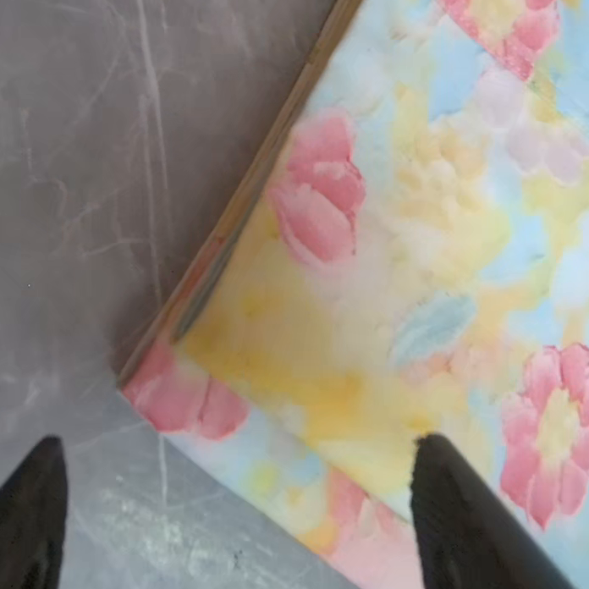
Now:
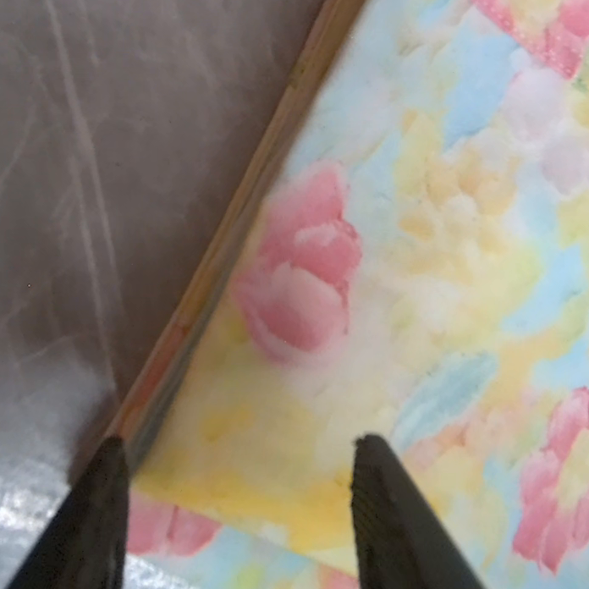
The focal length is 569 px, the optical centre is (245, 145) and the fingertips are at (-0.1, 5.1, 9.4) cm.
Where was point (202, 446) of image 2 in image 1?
[241, 318]
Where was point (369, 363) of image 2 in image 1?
[372, 285]
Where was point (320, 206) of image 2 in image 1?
[333, 145]
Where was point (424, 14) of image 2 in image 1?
[409, 13]
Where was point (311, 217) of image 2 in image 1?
[326, 153]
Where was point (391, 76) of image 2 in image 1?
[386, 52]
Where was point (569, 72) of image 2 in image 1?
[524, 75]
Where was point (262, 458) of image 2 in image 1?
[288, 342]
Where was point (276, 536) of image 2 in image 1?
[295, 420]
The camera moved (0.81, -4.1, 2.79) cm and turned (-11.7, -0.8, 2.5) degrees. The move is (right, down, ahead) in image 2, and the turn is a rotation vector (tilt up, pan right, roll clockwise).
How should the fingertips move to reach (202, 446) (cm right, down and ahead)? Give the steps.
In image 1: (241, 318)
Lens distortion: small
Without the rotation = (241, 318) rotated by (11.7, 0.8, -2.5) degrees = (254, 197)
Shift in y = 197 - 446 = -249 px
Pixels from centre = 197 - 145 = 52 px
Depth = (focal length · move down - pixels from centre · move ahead) / shift = (569 · (-4.1) - 52 · 2.79) / (-249) = (-2332.9 - 145.08) / (-249) = -2477.98 / (-249) = 10.0 cm
Right of the camera ≈ -0.7 cm
Down from the camera ≈ 4.9 cm
From the fingertips = (right, down, depth) - fingertips = (-0.7, 4.9, 10.0) - (-0.1, 5.1, 9.4) = (-0.6, -0.2, 0.6) cm
Between the fingers? maybe
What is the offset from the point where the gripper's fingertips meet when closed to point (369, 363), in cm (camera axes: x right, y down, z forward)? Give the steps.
In image 1: (372, 285)
Lens distortion: small
Without the rotation = (372, 285) rotated by (11.7, 0.8, -2.5) degrees = (380, 161)
Shift in y = 161 - 363 = -202 px
Pixels from centre = 161 - 145 = 16 px
Depth = (focal length · move down - pixels from centre · move ahead) / shift = (569 · (-4.1) - 16 · 2.79) / (-202) = (-2332.9 - 44.64) / (-202) = -2377.54 / (-202) = 11.8 cm
Right of the camera ≈ 2.6 cm
Down from the camera ≈ 4.2 cm
From the fingertips = (right, down, depth) - fingertips = (2.6, 4.2, 11.8) - (-0.1, 5.1, 9.4) = (2.7, -0.9, 2.4) cm
Between the fingers? no
